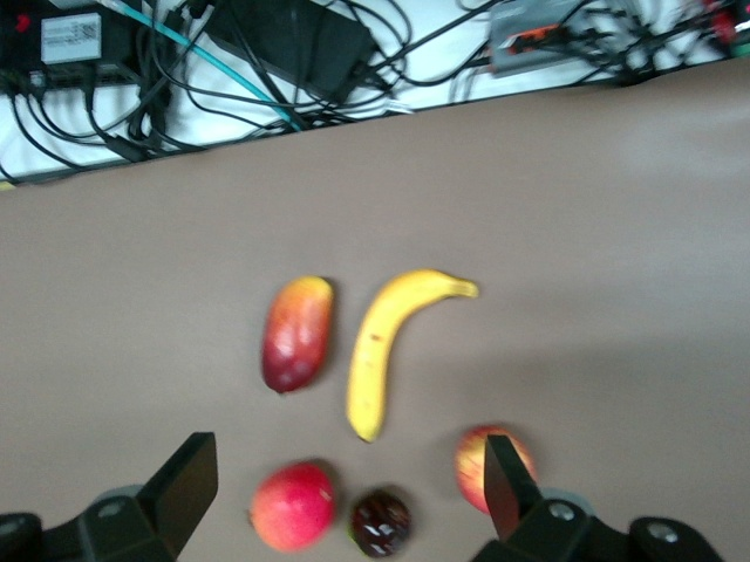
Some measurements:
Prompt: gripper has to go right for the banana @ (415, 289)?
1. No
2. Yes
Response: 2. Yes

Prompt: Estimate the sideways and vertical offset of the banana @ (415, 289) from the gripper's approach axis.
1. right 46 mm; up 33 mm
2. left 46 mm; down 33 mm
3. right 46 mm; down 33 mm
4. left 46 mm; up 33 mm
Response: 1. right 46 mm; up 33 mm

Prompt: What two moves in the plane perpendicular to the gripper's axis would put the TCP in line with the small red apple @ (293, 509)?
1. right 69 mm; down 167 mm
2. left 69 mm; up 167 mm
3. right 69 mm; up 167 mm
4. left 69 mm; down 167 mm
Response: 4. left 69 mm; down 167 mm

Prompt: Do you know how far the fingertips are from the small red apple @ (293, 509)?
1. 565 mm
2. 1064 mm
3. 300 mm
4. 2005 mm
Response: 3. 300 mm

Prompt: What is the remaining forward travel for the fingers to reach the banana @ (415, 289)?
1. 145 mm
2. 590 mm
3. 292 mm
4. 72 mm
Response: 3. 292 mm

